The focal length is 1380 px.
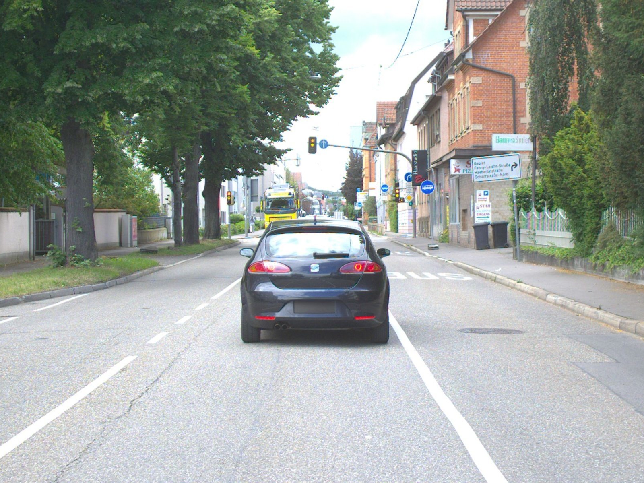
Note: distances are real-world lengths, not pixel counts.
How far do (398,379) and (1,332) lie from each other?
889 centimetres

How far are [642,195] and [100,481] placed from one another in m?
19.1

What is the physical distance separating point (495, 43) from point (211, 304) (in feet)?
109

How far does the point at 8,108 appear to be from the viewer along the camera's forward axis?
3383cm

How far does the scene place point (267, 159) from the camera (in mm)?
74517

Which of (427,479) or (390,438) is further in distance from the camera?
(390,438)

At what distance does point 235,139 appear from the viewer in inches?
2847

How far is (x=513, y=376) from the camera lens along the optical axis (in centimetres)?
1325

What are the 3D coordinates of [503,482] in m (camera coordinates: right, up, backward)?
(1.05, -1.38, -7.96)

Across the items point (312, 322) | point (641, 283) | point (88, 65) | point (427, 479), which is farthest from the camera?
point (88, 65)

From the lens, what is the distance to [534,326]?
19.3m

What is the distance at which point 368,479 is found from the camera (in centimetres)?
801

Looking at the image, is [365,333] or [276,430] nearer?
[276,430]

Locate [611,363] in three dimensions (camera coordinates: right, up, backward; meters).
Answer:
(3.04, -1.27, -14.49)

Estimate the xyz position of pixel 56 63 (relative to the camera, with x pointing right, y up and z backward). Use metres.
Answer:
(-6.46, 4.29, -33.42)

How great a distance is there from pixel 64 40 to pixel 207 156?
3030cm

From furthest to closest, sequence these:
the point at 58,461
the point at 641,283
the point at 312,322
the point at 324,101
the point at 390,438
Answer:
1. the point at 324,101
2. the point at 641,283
3. the point at 312,322
4. the point at 390,438
5. the point at 58,461

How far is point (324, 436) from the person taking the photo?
9.53 metres

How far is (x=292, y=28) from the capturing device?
213ft

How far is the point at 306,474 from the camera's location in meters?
8.19

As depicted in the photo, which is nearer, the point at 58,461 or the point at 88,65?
the point at 58,461

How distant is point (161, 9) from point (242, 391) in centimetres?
2375

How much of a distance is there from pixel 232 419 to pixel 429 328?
852cm
